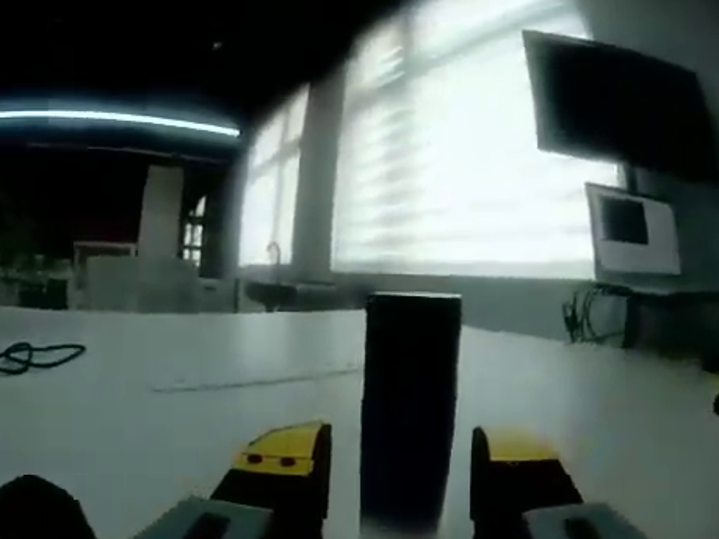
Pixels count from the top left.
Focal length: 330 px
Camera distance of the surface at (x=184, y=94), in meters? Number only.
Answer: 3.053
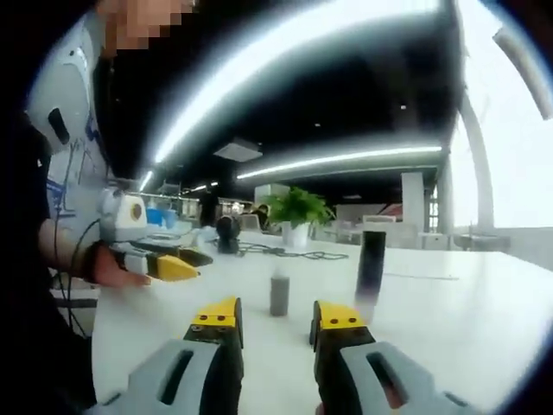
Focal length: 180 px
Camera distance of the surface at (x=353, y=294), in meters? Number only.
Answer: 0.297
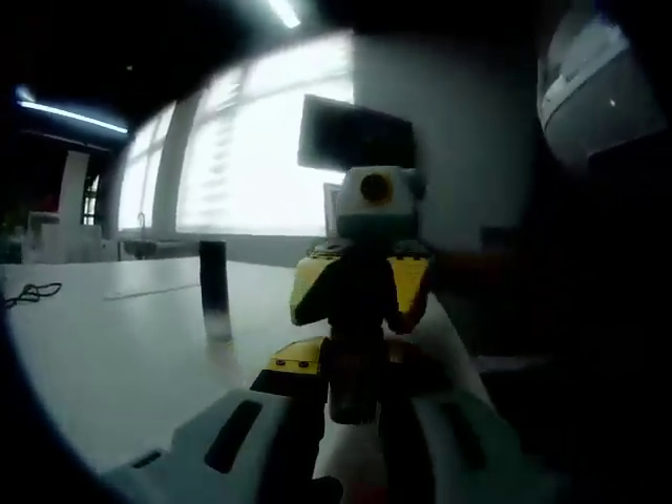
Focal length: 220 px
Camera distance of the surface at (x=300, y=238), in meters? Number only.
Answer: 1.363
